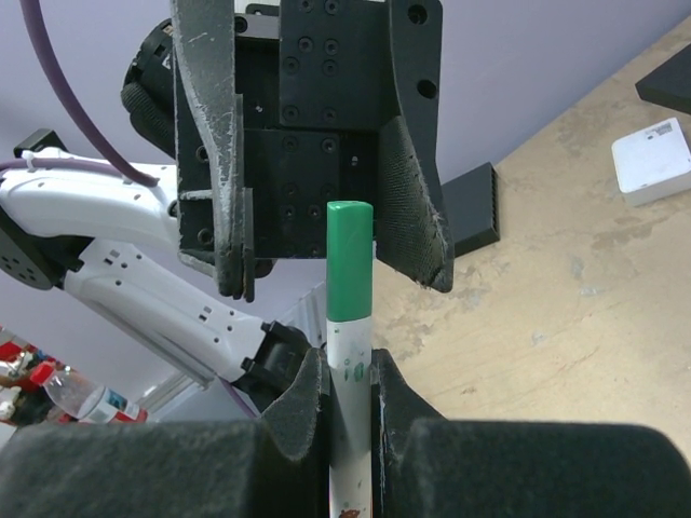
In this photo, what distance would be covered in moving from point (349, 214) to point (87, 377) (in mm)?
971

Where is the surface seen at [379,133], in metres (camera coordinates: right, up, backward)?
(0.013, 0.047, -0.178)

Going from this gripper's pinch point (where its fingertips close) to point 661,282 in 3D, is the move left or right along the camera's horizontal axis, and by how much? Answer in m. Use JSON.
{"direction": "right", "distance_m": 0.288}

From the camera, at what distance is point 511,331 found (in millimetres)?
496

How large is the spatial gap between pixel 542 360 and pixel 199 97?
1.350 feet

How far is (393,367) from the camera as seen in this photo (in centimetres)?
10.8

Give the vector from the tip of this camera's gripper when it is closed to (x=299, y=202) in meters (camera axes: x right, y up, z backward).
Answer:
(-0.020, 0.050, -0.036)

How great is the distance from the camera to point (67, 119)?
656mm

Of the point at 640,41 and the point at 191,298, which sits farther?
the point at 640,41

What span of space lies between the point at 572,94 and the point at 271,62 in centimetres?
68.4

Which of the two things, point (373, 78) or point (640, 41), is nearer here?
point (373, 78)

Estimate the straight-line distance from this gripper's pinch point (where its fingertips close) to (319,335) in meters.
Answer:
0.592

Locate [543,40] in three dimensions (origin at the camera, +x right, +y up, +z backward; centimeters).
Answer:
(29.0, 31.9, -67.7)

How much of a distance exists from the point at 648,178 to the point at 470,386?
0.287 metres

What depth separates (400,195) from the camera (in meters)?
0.143

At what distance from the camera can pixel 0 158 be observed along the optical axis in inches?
26.32

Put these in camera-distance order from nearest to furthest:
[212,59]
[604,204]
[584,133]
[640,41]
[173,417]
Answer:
[212,59] < [604,204] < [584,133] < [640,41] < [173,417]

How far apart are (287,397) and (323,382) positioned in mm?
16

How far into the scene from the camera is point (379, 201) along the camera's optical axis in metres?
0.168

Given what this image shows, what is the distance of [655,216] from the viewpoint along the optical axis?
0.469 meters

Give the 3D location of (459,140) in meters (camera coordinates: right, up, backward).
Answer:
(0.179, 0.185, -0.733)

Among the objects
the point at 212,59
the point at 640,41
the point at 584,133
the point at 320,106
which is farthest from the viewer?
the point at 640,41

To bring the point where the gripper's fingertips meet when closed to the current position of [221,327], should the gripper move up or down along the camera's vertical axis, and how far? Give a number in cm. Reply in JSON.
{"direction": "down", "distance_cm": 4.3}

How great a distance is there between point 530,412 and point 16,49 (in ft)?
2.434

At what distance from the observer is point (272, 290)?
2.736 feet

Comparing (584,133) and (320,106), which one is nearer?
(320,106)

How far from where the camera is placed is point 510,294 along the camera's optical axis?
1.748 ft
